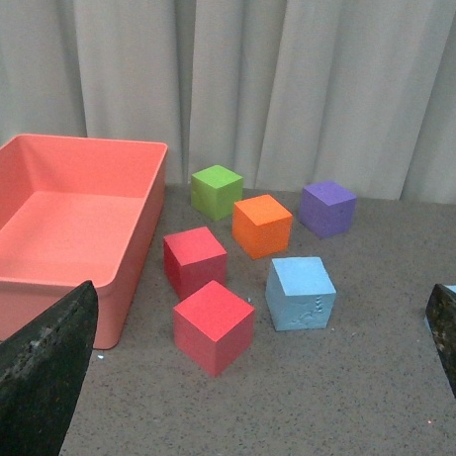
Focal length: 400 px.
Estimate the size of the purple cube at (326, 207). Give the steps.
True size ≈ 9.4 cm
Endpoints: (320, 238), (332, 181)
Apparent size = √((332 - 320)² + (238 - 181)²) = 58 px
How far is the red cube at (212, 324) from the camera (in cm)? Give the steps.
True size ≈ 7.8 cm
Endpoints: (186, 352), (239, 298)
Apparent size = √((239 - 186)² + (352 - 298)²) = 76 px
Distance = focal length × true size / apparent size = 400 × 7.8 / 76 = 41.1 cm
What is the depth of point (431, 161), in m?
0.696
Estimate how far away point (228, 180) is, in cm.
62.6
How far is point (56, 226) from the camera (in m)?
0.593
